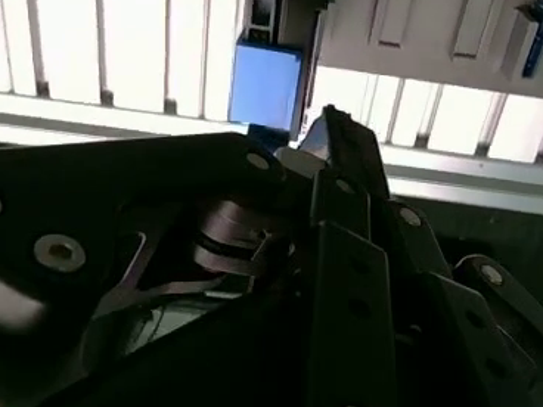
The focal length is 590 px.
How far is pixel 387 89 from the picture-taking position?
0.346m

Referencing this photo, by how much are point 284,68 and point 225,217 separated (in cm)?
8.2

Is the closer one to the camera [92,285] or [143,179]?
[92,285]

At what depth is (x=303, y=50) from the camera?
0.180 metres

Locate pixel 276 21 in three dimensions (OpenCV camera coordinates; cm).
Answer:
(0.2, -5.5, 17.7)

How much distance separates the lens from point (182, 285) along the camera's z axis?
0.371ft

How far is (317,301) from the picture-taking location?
0.084m

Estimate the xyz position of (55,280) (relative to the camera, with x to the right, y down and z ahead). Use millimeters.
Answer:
(-27, 10, 74)

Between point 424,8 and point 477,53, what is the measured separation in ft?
0.126

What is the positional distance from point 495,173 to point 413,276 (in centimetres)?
29.6

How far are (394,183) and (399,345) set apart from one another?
0.294m

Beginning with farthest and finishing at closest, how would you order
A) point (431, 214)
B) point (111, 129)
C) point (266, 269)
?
1. point (431, 214)
2. point (111, 129)
3. point (266, 269)

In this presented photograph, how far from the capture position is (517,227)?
134.1cm

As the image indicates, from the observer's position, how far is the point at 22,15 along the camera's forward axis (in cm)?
34.0

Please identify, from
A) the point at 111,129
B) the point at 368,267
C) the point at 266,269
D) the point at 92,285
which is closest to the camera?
the point at 92,285

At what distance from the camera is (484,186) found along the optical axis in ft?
1.242

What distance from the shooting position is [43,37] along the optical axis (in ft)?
1.143

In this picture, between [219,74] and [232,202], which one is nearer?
[232,202]

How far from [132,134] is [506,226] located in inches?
45.66

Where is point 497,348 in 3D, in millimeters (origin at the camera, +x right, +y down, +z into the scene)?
(35, 23, 90)

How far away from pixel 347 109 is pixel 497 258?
3.830ft

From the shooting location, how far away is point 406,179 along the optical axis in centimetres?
38.1

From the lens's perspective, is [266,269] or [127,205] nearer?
[127,205]
